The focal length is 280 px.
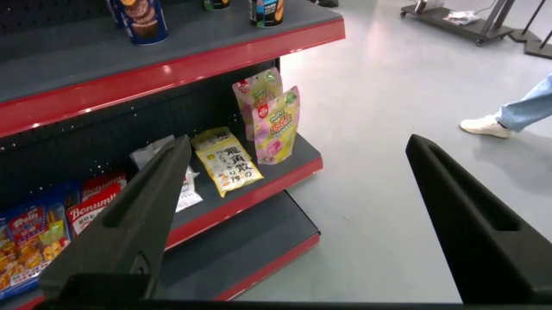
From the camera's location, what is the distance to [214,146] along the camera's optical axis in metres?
0.869

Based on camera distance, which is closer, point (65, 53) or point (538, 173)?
point (65, 53)

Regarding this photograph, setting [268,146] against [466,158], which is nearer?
[268,146]

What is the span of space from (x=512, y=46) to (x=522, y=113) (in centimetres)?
148.6

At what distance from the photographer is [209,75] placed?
1.516 feet

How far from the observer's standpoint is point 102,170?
830mm

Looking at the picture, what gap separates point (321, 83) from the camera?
2103 millimetres

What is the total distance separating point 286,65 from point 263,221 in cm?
152.8

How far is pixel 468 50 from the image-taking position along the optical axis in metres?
2.404

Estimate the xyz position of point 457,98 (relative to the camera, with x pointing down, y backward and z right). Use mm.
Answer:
(-385, -1914, 1230)

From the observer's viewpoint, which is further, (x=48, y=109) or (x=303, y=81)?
(x=303, y=81)

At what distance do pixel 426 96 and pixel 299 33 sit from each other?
176.2 cm

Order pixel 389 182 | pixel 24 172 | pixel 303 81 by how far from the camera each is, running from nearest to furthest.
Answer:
pixel 24 172, pixel 389 182, pixel 303 81

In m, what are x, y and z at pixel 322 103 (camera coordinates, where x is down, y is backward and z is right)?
(-0.350, -1.928, 0.320)

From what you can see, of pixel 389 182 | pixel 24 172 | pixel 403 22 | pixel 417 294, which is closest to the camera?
pixel 24 172

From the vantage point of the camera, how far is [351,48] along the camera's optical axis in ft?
8.148

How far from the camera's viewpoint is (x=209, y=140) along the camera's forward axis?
2.911ft

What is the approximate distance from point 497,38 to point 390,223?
7.288 feet

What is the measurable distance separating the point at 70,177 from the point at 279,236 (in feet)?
2.387

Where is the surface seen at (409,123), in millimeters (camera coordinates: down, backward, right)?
(-197, -1747, 824)

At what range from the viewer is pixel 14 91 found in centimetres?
37.8

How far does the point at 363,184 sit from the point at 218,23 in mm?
1113

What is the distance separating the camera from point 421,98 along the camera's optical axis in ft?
6.332
